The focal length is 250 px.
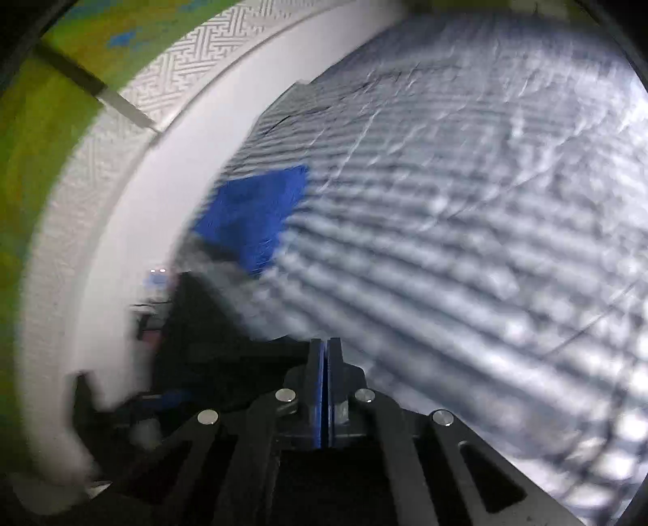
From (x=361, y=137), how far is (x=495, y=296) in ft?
0.782

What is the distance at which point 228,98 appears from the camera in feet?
1.623

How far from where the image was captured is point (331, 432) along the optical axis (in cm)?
6.7

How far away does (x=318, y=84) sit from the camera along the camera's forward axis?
0.505 metres

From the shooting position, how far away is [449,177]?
163mm

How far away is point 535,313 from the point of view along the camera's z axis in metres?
0.094

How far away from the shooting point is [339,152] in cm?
27.2

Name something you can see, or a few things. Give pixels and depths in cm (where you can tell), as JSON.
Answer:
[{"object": "blue garment", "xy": [259, 211], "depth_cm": 26.0}, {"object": "jacket", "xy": [202, 323]}, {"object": "white wall", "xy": [134, 226], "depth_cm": 47.3}]

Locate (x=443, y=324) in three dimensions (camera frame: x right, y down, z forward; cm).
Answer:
(6.8, 2.5, 12.8)

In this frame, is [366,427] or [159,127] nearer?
[366,427]

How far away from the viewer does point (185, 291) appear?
30.1cm

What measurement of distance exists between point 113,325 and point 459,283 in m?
0.747

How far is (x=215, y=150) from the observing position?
0.540m

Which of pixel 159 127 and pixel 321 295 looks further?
pixel 159 127

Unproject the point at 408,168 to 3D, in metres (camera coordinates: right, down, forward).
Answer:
(0.076, -0.098, 0.194)

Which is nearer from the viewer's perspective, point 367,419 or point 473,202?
point 367,419

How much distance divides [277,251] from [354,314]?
0.115 m

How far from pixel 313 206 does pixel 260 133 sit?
1.431ft
